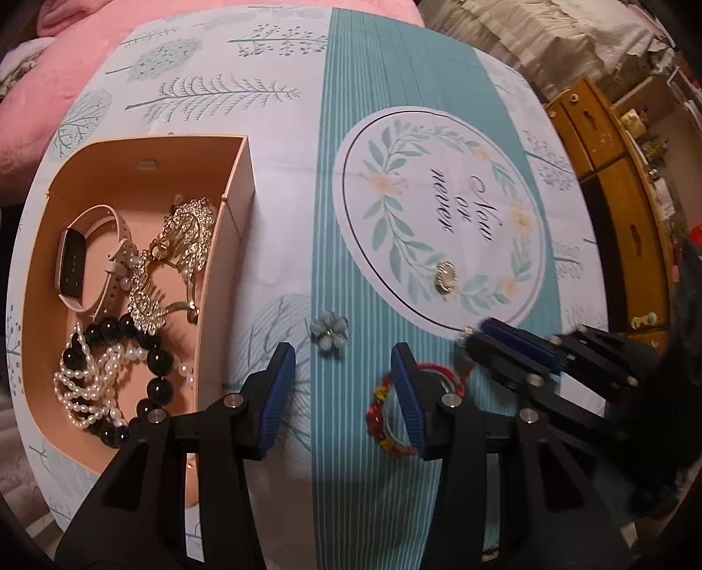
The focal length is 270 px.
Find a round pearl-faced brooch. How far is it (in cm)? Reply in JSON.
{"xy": [445, 277], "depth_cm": 16.9}
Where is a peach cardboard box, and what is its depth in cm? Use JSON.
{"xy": [228, 228], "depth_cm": 11.5}
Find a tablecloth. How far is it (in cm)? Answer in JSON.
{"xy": [377, 145], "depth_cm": 18.5}
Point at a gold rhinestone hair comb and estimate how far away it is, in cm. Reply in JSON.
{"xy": [184, 236], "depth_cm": 11.1}
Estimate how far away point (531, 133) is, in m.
0.256
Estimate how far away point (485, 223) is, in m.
0.192
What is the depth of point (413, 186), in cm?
18.3
